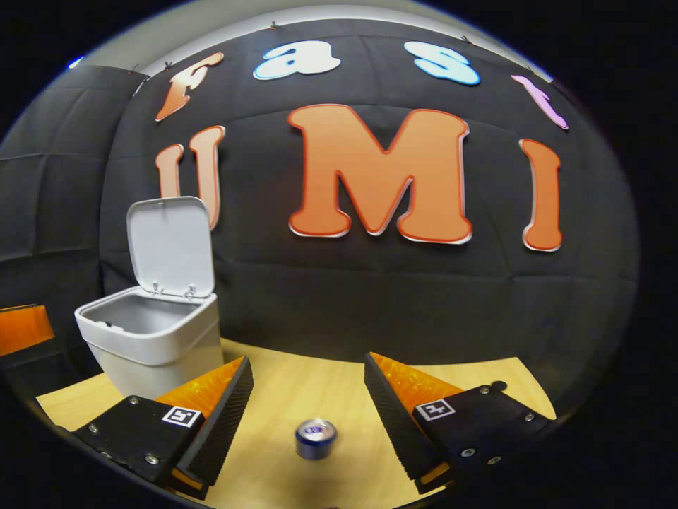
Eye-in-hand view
Query: what is distance of the bin near (157, 340) to the camera
I need it in inches.
Result: Depth: 7.5 inches.
Query: Let me know the depth of the spot at pixel (143, 145). I need it in inches.
Result: I'd say 16.6 inches.
Query: how far is the spot at pixel (191, 235) from the bin near (157, 340) in real life
I need it in inches.
Result: approx 9.0 inches
Query: what is distance of the spot at pixel (217, 141) to the camera
I need it in inches.
Result: About 17.1 inches from the camera.
Query: the camera and the spot at pixel (191, 235) less than 8.6 inches apart?
Result: no
Query: The spot at pixel (124, 162): more than 7 inches from the lens or not?
Result: yes
